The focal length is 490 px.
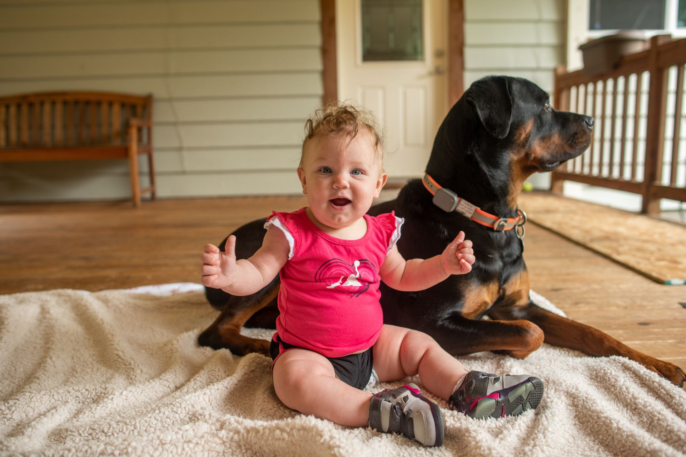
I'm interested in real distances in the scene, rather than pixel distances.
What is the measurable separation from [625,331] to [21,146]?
5.99m

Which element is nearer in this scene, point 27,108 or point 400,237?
point 400,237

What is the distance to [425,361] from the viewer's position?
1211 millimetres

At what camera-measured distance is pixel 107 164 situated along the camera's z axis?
18.4 feet

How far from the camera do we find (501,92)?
4.65 feet

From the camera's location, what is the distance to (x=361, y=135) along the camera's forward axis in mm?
1104

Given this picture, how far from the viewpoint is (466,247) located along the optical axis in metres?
1.09

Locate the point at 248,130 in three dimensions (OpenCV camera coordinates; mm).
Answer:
(-1077, -1114, 5578)

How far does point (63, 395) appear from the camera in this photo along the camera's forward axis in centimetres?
122

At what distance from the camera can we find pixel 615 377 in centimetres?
119

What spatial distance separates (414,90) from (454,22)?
0.83 m

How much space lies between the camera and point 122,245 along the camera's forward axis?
10.9ft

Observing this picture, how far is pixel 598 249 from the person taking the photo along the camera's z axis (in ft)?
9.14

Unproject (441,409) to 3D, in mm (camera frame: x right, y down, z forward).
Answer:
(208, 383, 1033)

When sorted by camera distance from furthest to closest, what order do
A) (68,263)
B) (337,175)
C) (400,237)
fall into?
(68,263)
(400,237)
(337,175)

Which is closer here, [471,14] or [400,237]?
[400,237]

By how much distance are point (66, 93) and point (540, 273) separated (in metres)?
5.30

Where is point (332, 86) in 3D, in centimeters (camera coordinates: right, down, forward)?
(-12, -160, 551)

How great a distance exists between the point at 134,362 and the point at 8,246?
2.59 m

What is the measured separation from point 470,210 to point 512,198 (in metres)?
0.17

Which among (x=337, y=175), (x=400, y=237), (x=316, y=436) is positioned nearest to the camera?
(x=316, y=436)

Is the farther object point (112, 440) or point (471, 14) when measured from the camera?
point (471, 14)

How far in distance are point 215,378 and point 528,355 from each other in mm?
862
